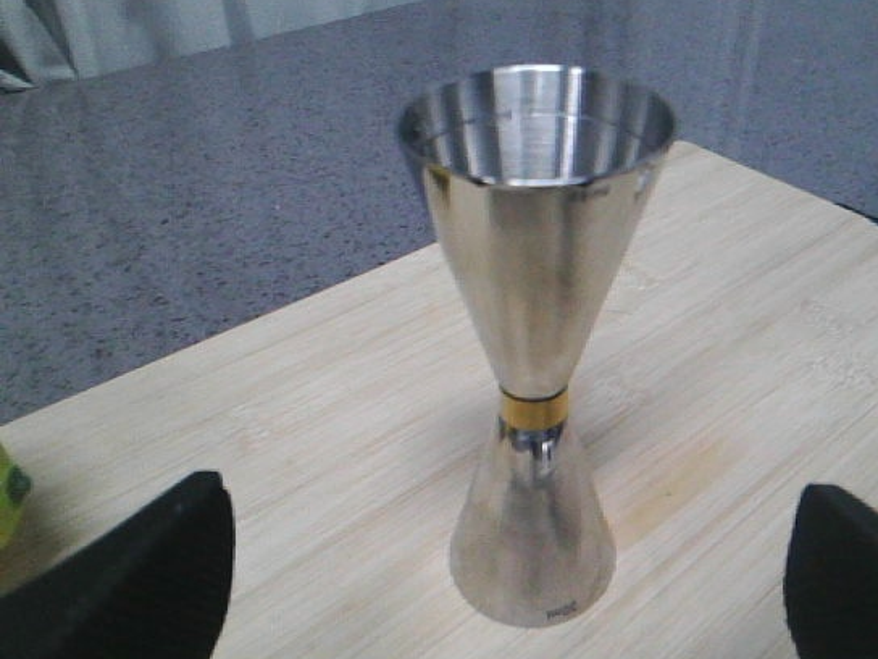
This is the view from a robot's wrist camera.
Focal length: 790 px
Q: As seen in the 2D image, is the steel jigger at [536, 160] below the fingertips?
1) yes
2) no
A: 2
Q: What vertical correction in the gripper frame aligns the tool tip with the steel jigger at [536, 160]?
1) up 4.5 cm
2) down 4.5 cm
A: 1
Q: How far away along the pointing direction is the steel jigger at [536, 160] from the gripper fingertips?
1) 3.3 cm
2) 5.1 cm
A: 2
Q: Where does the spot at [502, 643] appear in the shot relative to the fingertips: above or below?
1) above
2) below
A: 2
